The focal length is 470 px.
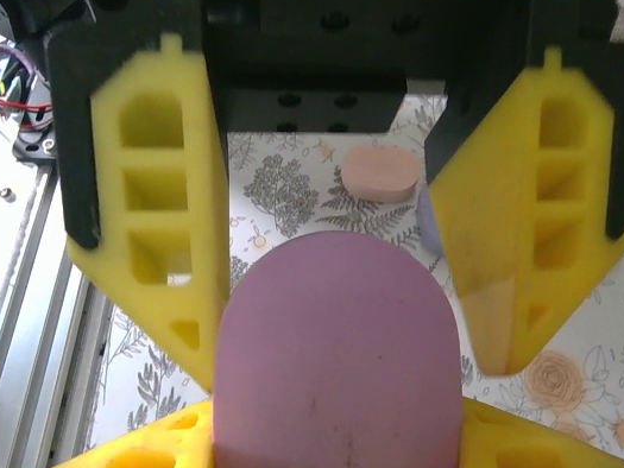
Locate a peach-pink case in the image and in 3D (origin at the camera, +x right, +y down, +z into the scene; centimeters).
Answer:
(378, 175), at (5.1, -4.4, 35.2)

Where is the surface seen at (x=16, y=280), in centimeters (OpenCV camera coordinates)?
(-21.9, 3.5, 34.7)

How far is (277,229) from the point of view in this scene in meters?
0.359

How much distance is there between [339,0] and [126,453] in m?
0.092

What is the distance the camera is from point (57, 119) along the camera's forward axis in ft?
0.264

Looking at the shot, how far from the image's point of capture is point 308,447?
0.224 feet

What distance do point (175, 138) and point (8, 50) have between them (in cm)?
46.5

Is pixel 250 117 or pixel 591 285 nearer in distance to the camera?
pixel 591 285

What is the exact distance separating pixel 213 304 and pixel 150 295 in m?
0.011

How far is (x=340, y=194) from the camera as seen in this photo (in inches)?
14.64

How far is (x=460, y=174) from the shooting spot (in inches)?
4.52

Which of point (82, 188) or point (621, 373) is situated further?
point (621, 373)

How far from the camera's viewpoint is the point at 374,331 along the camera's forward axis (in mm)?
71

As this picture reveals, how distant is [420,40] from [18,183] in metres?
0.379

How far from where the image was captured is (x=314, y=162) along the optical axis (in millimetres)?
385

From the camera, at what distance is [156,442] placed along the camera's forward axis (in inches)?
2.89

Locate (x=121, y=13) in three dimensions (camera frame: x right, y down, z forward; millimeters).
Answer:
(-32, -37, 80)
